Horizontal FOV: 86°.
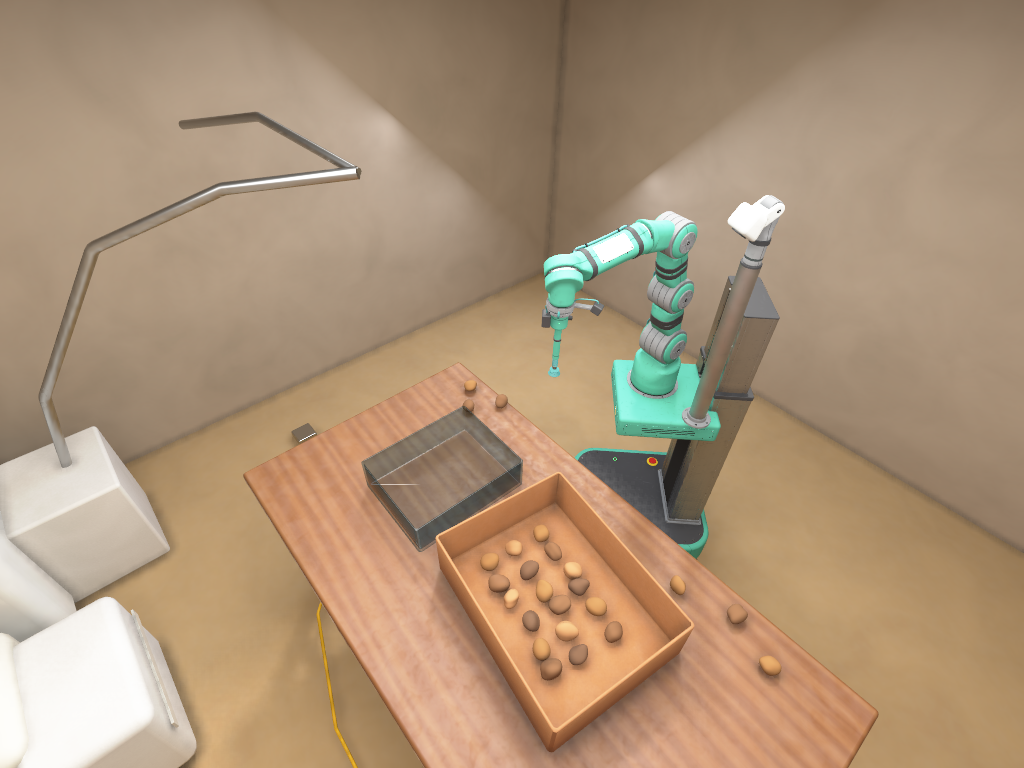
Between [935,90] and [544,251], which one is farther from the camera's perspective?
[544,251]

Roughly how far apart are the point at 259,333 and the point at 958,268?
123.38 inches

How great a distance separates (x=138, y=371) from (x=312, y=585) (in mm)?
1635

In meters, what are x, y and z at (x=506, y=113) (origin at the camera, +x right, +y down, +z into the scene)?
(-0.031, -1.539, 3.102)

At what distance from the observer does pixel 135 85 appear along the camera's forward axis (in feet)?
6.439

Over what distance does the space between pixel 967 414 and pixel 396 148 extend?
2903 mm

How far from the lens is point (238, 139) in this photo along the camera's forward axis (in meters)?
2.273

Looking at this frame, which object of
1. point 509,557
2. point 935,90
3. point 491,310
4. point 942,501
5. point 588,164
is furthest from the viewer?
point 491,310

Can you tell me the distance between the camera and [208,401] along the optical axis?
2820 mm

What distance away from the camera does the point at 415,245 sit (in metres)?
3.170

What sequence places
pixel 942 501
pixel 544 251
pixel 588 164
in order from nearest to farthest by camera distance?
pixel 942 501
pixel 588 164
pixel 544 251

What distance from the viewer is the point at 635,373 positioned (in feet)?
5.962

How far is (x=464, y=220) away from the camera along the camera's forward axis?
10.875 ft

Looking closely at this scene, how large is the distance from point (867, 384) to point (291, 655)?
279.7 cm

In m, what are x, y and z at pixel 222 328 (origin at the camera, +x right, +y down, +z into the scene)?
(-1.413, -0.271, 2.662)

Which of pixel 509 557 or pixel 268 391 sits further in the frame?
pixel 268 391

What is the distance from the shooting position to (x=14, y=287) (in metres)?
2.040

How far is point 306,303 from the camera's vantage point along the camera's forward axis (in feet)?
9.502

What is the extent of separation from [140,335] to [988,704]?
12.051ft

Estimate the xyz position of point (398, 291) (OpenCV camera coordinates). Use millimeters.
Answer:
(-680, -554, 3267)

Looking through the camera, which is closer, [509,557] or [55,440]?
[509,557]

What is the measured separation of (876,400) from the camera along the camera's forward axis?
2.625 m

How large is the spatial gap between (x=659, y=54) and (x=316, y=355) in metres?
2.395
